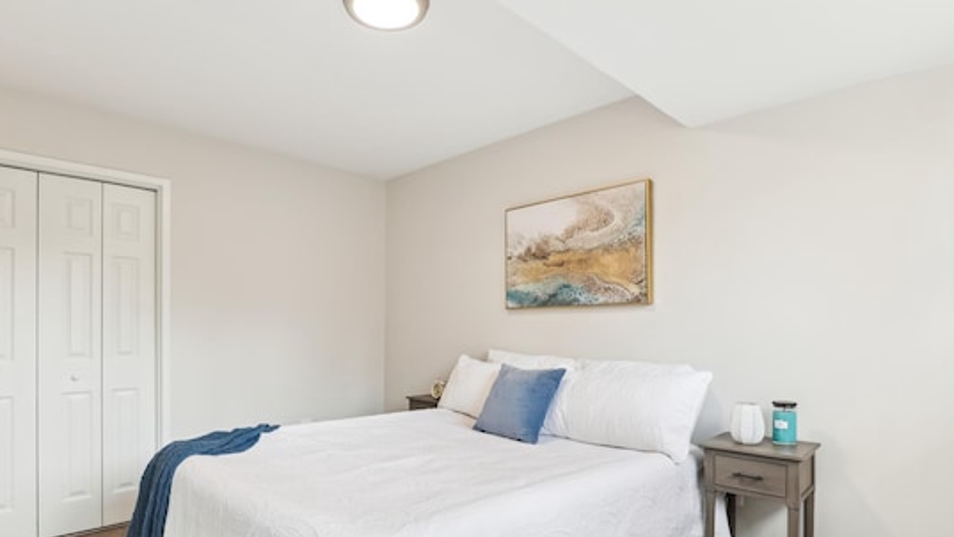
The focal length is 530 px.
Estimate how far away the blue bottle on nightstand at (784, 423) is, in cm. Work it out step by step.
Endpoints: (784, 400), (784, 445)
True span ≈ 18.3 cm
Span in pixels = 445 - 400 = 45 px
Depth = focal length * true span / span in pixels = 530 * 18.3 / 45 = 215.5 cm
